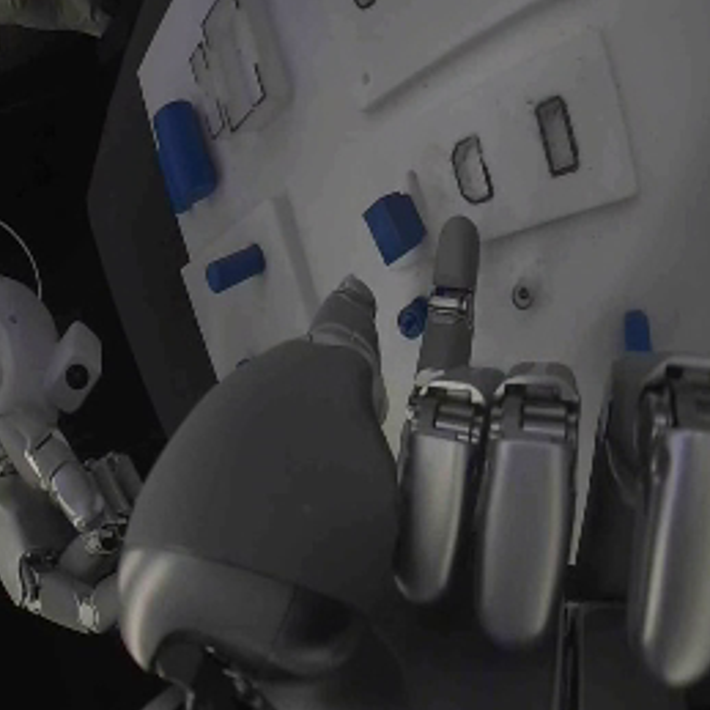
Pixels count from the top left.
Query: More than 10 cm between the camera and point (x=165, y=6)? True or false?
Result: True.
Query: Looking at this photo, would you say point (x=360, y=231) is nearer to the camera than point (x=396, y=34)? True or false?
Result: False.
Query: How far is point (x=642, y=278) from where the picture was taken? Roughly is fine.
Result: 12 cm.
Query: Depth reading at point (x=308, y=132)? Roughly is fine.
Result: 19 cm.
